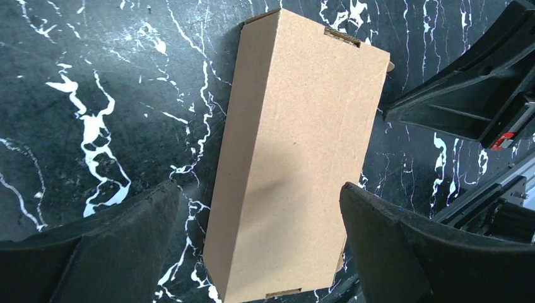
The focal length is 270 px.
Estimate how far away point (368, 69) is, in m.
0.181
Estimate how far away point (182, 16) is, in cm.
16.8
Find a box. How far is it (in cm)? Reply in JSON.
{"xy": [311, 74], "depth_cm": 16.1}
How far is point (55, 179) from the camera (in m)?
0.157
